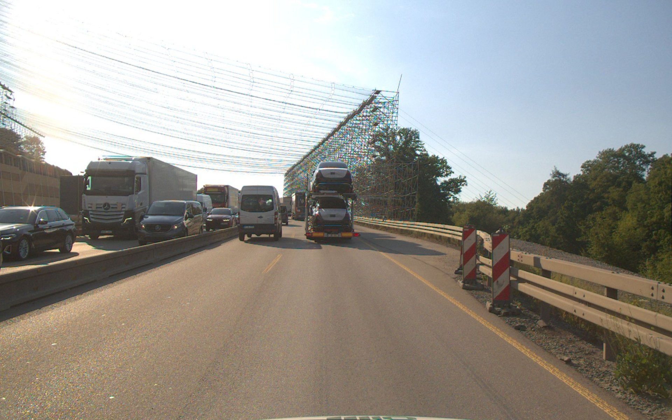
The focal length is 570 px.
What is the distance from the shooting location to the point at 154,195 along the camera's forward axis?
2971cm

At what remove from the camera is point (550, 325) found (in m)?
7.79

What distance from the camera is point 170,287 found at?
11.0 metres

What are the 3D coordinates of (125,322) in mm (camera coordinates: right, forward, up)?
(-2908, 7608, -1483)

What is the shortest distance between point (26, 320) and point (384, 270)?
29.3ft

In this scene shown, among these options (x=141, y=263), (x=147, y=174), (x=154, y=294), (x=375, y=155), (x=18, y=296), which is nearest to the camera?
(x=18, y=296)

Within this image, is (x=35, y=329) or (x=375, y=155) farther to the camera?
(x=375, y=155)

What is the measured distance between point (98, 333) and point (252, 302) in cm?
278

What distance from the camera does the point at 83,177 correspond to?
99.9 feet

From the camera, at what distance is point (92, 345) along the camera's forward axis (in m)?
6.41

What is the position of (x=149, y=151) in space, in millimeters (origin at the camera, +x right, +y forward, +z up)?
(-9929, 29268, 2725)

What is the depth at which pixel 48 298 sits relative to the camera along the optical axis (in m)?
9.74

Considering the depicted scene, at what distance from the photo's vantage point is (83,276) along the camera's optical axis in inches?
445

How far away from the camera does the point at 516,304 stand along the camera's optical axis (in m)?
8.89

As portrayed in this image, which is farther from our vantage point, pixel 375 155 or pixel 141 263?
pixel 375 155

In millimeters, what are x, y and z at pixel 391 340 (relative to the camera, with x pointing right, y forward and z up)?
(595, 6759, -1522)

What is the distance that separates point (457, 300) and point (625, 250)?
7735 centimetres

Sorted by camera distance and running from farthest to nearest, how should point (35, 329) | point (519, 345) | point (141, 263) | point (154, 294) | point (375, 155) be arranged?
1. point (375, 155)
2. point (141, 263)
3. point (154, 294)
4. point (35, 329)
5. point (519, 345)

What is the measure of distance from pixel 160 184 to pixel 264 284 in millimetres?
21348

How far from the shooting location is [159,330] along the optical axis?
7.28m

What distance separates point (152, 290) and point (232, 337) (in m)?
4.50

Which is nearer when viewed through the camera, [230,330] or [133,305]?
[230,330]

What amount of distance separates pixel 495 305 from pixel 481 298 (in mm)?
1267
